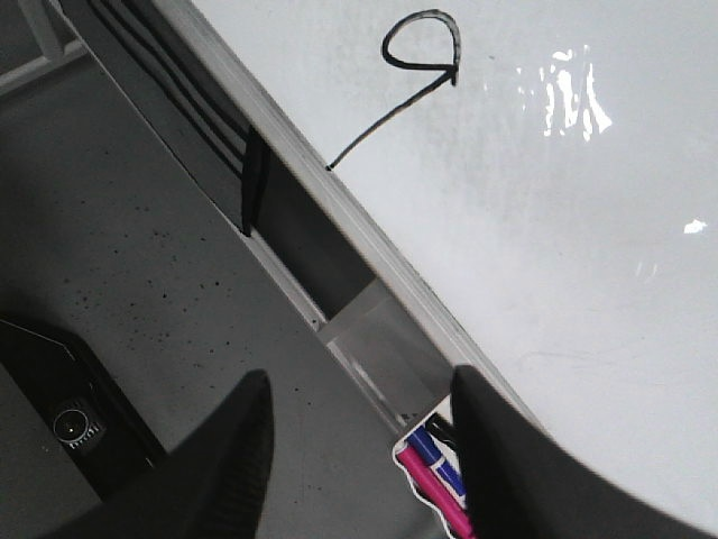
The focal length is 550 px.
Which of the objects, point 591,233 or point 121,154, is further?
point 121,154

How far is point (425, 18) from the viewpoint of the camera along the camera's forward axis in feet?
0.882

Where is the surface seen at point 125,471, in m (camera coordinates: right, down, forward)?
(-0.372, 0.333, 0.865)

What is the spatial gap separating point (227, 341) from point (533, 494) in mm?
1064

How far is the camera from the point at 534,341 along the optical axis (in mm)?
291

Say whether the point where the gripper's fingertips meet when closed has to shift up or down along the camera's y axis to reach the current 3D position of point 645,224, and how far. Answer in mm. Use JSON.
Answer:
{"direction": "up", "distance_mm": 47}

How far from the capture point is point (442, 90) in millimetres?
275

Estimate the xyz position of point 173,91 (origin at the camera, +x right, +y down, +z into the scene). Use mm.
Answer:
(-183, -160, 532)

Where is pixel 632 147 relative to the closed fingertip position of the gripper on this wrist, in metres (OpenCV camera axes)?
(0.118, -0.080, 0.127)

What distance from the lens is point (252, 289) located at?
1.123 metres

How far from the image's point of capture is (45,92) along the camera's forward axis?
1.143 m

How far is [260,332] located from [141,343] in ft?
0.727

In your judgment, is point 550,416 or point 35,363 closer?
point 550,416

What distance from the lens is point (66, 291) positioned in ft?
3.447

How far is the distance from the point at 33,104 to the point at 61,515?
830 millimetres

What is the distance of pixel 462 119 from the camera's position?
10.82 inches

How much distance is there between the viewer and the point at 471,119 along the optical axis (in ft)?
0.895

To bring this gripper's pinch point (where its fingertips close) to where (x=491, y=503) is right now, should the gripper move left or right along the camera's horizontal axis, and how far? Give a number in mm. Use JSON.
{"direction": "right", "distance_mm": 19}

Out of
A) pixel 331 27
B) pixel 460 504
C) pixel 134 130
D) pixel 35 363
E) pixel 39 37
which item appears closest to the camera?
pixel 331 27

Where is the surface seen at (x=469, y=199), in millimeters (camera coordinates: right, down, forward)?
(55, -30, 285)

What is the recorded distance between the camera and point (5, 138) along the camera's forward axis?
1.105m

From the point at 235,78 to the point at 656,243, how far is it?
0.793ft

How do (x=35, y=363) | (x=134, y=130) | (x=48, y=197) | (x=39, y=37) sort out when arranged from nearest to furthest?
(x=35, y=363)
(x=39, y=37)
(x=48, y=197)
(x=134, y=130)

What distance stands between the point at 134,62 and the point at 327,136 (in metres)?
0.360

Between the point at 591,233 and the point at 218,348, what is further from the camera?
the point at 218,348

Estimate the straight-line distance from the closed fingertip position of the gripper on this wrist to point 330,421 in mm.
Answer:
1018

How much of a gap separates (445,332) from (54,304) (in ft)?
3.156
